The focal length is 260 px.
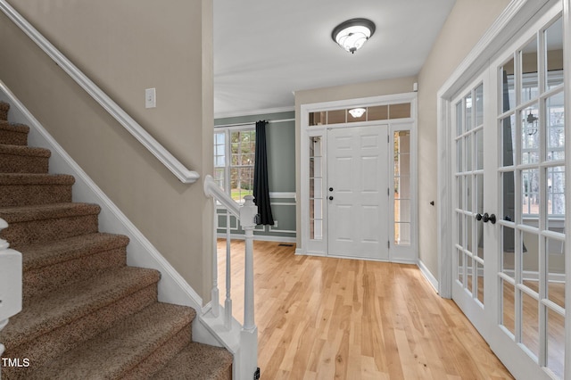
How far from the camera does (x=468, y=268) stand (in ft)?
7.15

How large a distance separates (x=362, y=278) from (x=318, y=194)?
58.6 inches

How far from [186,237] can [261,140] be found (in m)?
3.69

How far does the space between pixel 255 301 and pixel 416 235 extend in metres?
2.39

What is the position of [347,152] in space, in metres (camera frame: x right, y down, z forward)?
(0.92, -0.55, 3.90)

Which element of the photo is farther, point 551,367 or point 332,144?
point 332,144

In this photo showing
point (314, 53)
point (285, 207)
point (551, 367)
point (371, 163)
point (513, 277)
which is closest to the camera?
point (551, 367)

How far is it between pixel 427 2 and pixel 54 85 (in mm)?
2896

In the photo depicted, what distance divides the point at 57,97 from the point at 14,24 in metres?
0.68

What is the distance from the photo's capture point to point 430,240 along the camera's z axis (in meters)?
3.00

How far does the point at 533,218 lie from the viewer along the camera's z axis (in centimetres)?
136

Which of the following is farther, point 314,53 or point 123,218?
point 314,53

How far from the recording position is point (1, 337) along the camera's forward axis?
91 cm

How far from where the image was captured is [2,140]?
174 cm

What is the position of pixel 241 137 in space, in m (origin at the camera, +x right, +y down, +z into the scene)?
(-0.91, -1.08, 5.41)

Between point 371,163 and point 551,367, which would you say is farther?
point 371,163

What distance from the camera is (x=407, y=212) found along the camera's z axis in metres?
3.69

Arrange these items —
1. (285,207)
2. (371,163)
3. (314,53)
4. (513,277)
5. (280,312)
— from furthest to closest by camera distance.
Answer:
(285,207) → (371,163) → (314,53) → (280,312) → (513,277)

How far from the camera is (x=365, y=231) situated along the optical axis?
3.83m

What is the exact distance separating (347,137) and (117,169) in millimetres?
3048

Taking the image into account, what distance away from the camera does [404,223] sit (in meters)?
3.70

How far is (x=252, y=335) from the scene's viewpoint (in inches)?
55.9

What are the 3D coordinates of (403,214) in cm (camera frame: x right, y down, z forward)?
(167, 35, 371)
